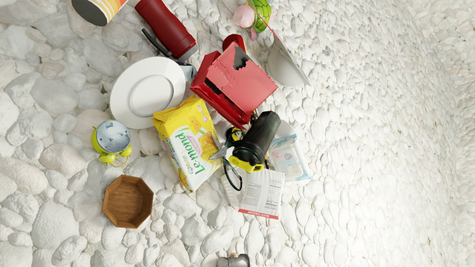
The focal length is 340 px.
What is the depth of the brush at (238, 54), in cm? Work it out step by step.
Opposite edges: (228, 35), (243, 67)
Real size parallel to the image plane ≈ 12.0 cm
Size in pixels = √((243 - 228)² + (67 - 35)²) = 35 px
Depth = focal length · real size / size in pixels = 340 · 12.0 / 35 = 116.6 cm
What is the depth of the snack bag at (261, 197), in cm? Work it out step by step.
Opposite edges: (266, 168), (257, 215)
Real size parallel to the image plane ≈ 14.4 cm
Size in pixels = √((266 - 257)² + (215 - 168)²) = 48 px
Depth = focal length · real size / size in pixels = 340 · 14.4 / 48 = 102.0 cm
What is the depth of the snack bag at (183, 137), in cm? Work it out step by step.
Opposite edges: (160, 111), (196, 190)
Real size parallel to the image plane ≈ 24.0 cm
Size in pixels = √((196 - 160)² + (190 - 111)²) = 87 px
Depth = focal length · real size / size in pixels = 340 · 24.0 / 87 = 93.8 cm
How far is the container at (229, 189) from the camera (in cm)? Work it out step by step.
Opposite edges: (227, 171), (240, 206)
Real size parallel to the image plane ≈ 11.5 cm
Size in pixels = √((240 - 227)² + (206 - 171)²) = 37 px
Depth = focal length · real size / size in pixels = 340 · 11.5 / 37 = 105.7 cm
